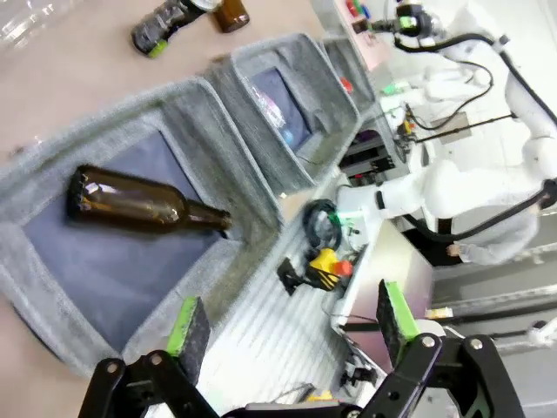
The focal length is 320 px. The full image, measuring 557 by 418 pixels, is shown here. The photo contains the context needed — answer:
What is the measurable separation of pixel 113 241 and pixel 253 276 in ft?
0.508

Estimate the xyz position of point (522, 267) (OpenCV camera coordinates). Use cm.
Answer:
(246.1, 55.3, 252.0)

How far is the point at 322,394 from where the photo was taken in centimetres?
68.9

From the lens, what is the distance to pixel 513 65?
1.930 feet

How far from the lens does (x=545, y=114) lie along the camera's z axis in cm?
57.3

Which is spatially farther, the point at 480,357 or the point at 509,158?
the point at 509,158

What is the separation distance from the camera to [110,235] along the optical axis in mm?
289

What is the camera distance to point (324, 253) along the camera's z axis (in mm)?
803

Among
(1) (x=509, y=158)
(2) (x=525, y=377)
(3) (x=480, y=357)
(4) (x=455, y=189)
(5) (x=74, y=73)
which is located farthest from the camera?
(1) (x=509, y=158)

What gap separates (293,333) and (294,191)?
0.405 metres

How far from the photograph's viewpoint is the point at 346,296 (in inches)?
34.62

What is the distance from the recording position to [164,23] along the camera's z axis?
314 millimetres

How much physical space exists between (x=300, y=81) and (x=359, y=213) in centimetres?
45.6

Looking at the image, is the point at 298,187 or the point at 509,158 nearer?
the point at 298,187

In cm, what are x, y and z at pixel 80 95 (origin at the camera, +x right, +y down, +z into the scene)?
(-21.9, -12.9, 28.0)

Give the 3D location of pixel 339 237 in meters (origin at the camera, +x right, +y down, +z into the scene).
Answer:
(0.174, 0.071, 0.924)

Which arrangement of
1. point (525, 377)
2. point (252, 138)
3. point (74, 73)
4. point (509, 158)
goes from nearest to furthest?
1. point (74, 73)
2. point (252, 138)
3. point (525, 377)
4. point (509, 158)

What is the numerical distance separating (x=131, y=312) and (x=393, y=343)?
27.3 centimetres

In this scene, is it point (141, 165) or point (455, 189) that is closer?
point (141, 165)

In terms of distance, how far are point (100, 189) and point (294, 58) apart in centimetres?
49.6

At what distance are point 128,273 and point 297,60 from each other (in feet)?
1.696

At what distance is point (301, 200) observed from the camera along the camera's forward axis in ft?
1.944

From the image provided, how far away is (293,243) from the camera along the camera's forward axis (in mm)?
783
